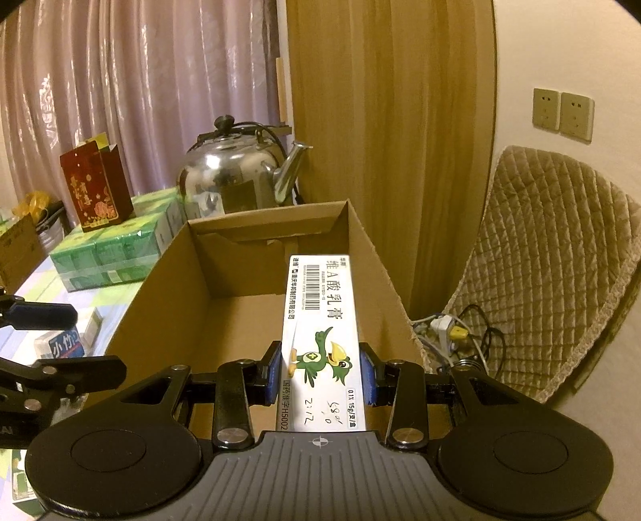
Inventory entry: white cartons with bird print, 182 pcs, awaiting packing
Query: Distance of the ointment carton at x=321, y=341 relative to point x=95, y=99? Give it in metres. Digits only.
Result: 1.650
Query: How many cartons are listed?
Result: 182 pcs
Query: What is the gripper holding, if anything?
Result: A slim white carton with green birds
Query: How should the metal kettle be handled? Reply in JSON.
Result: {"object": "metal kettle", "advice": "Lift it by the handle, keep it upright, and treat it as possibly hot."}
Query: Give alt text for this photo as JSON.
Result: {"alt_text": "A black gripper holds a slim white carton in front of an open cardboard box, with a shiny kettle and a quilted chair behind."}
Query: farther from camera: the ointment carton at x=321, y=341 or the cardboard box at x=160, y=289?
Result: cardboard box
